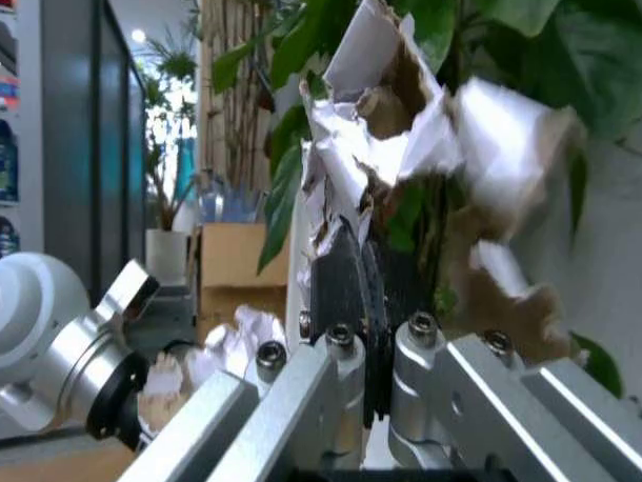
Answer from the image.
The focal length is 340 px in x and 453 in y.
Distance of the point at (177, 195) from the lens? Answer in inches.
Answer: 90.2
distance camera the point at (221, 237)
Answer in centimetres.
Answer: 105.4
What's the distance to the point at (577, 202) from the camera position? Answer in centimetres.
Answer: 57.8
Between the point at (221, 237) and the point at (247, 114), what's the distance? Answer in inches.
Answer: 23.9
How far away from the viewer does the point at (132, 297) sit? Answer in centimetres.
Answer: 30.1
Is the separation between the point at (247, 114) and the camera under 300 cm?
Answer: yes
